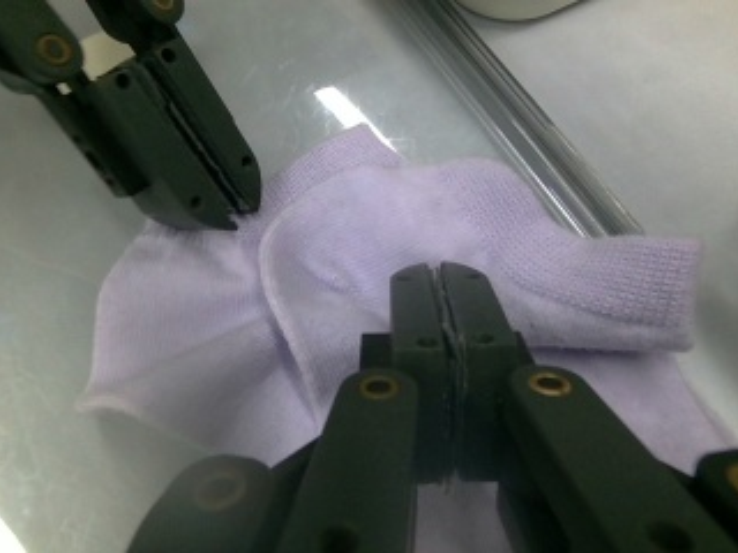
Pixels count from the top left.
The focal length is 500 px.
What's the camera's distance to the spot at pixel [510, 337]?
Answer: 0.074 m
What's the depth of the spot at pixel [416, 169] in this frame?
Answer: 0.117 m
What's the depth to the spot at pixel [660, 277]?
Answer: 0.086 m
How far off is the spot at pixel [437, 114] from whoever took this picture?
Answer: 0.145 m
How much farther from the viewer is the spot at pixel [434, 178] than the spot at pixel [28, 77]?
Answer: 0.026 m
what is distance of the spot at pixel [441, 284] to the camera
Answer: 0.096 m
